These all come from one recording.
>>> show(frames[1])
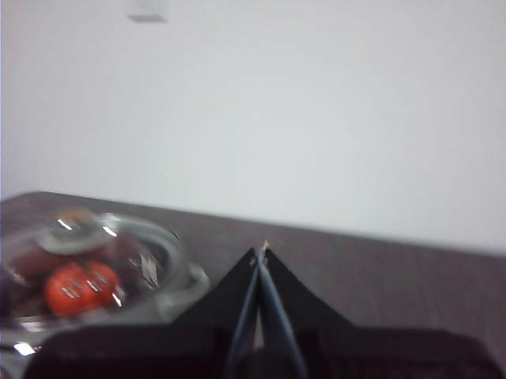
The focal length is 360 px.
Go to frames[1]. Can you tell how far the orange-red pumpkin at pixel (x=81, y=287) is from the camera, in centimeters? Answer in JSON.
{"answer_cm": 41}
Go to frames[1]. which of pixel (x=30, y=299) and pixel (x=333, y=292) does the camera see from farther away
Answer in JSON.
{"answer": "pixel (x=333, y=292)"}
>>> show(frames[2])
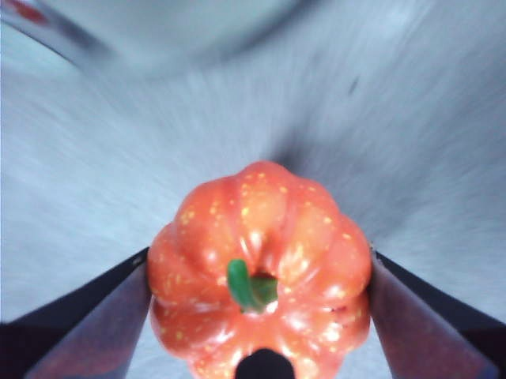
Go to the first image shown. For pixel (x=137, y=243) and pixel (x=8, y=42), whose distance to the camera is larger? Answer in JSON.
{"answer": "pixel (x=8, y=42)"}
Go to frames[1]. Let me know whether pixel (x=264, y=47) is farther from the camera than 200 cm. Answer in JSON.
{"answer": false}
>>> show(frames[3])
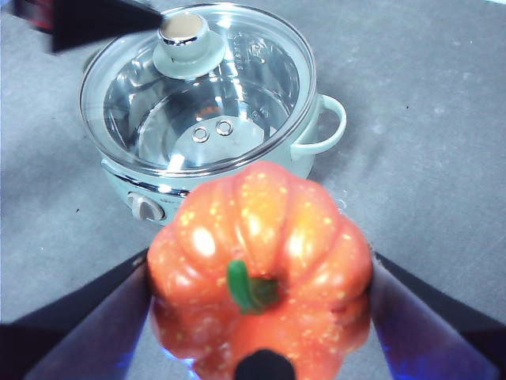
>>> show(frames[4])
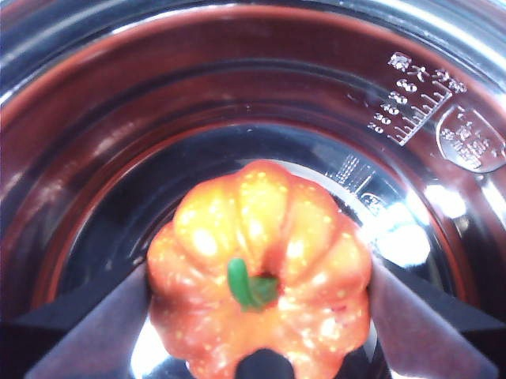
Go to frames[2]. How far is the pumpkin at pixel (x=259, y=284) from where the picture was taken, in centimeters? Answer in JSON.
{"answer_cm": 9}
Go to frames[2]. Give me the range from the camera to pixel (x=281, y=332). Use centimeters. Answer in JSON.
{"answer_cm": 10}
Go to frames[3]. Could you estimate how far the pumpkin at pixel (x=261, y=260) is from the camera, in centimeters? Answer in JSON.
{"answer_cm": 10}
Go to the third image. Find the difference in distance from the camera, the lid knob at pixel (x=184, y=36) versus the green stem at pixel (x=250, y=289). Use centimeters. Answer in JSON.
{"answer_cm": 22}
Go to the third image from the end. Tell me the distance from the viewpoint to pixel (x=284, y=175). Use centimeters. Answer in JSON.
{"answer_cm": 11}
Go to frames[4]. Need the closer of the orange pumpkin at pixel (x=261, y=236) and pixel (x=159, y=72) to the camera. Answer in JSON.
{"answer": "orange pumpkin at pixel (x=261, y=236)"}
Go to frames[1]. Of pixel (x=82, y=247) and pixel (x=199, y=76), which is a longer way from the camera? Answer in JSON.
{"answer": "pixel (x=199, y=76)"}
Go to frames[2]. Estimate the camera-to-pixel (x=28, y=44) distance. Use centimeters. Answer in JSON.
{"answer_cm": 20}
